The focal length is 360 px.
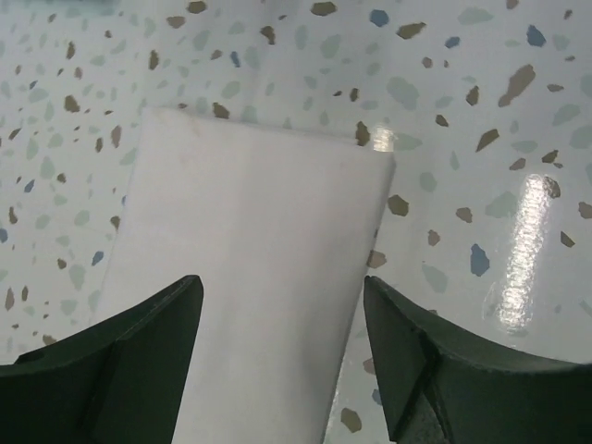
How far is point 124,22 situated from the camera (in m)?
0.342

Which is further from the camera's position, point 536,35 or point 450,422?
point 536,35

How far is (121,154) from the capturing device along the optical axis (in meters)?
0.323

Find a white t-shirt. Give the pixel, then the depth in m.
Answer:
(250,232), 0.275 m

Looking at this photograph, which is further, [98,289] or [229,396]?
[98,289]

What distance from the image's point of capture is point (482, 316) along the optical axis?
0.720 ft

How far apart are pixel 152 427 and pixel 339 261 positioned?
17.0 centimetres

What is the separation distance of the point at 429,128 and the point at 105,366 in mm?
232

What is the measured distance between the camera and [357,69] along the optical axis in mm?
263

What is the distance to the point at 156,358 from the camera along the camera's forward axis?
9.9cm

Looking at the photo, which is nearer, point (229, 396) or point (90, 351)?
point (90, 351)

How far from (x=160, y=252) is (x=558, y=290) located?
282mm

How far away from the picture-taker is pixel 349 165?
0.257 m

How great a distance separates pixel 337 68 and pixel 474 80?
0.314 feet

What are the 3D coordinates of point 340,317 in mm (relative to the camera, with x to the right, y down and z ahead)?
(26, 63, 246)

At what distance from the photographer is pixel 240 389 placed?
262 millimetres

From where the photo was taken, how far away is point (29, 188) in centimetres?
35.6

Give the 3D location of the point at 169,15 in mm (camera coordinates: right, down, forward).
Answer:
(-121, -191, 326)
